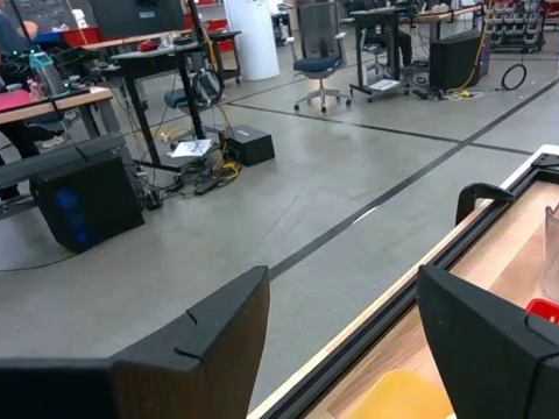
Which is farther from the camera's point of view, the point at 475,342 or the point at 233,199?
the point at 233,199

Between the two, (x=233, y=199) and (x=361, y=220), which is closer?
(x=361, y=220)

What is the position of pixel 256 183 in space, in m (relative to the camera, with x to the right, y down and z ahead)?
(-0.164, -0.196, 2.859)

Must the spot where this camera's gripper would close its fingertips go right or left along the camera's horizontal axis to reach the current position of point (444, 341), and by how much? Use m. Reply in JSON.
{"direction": "right", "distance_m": 0.019}

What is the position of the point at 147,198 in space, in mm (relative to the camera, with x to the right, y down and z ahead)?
(-919, -77, 2727)

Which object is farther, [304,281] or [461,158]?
[461,158]

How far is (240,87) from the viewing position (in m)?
5.719

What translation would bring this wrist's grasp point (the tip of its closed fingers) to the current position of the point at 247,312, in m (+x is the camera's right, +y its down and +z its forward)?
(-0.026, 0.002, -0.027)

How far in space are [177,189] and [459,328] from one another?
299.9 cm

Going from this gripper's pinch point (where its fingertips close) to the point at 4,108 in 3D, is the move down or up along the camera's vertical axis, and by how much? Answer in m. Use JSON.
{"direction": "up", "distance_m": 0.562}

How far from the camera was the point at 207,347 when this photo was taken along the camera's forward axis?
6.2cm

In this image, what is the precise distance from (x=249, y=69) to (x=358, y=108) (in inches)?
93.89

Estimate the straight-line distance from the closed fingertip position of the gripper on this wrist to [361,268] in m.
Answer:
1.749

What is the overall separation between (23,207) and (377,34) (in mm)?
4053

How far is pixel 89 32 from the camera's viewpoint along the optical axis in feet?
12.129

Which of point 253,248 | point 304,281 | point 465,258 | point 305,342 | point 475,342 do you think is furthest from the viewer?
point 253,248

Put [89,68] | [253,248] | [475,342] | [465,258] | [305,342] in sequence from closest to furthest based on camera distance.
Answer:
1. [475,342]
2. [465,258]
3. [305,342]
4. [253,248]
5. [89,68]

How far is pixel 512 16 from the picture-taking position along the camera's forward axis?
509.4cm

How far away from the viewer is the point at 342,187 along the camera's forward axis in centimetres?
256.2

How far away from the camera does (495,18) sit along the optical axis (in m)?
5.196

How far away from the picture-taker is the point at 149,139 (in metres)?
3.080

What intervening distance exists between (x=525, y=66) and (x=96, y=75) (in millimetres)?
4975

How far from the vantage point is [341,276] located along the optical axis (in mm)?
1769

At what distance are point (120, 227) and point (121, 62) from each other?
117.1 cm

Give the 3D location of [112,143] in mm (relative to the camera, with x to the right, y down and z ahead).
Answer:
(-1027, -407, 2422)

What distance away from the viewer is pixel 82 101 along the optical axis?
7.665 ft

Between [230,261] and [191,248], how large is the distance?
0.298m
